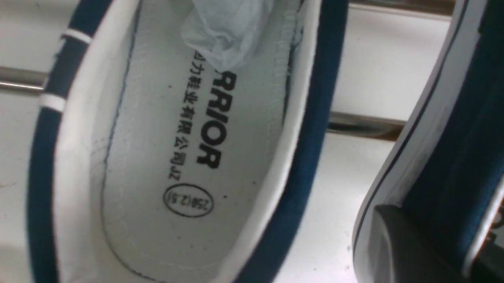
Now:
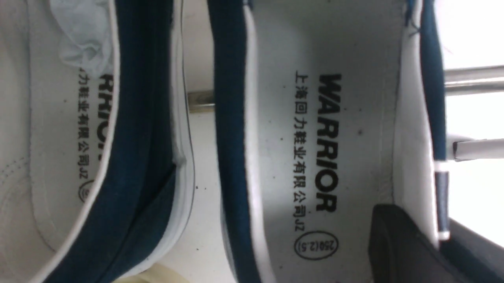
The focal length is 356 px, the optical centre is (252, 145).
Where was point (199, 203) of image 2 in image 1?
hidden
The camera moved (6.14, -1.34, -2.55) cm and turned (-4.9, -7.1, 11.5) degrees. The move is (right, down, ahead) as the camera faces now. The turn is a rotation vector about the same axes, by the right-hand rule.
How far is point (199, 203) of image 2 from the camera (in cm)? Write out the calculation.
Same point in image 1: hidden, so can't triangulate
Estimated depth ≈ 24.4 cm
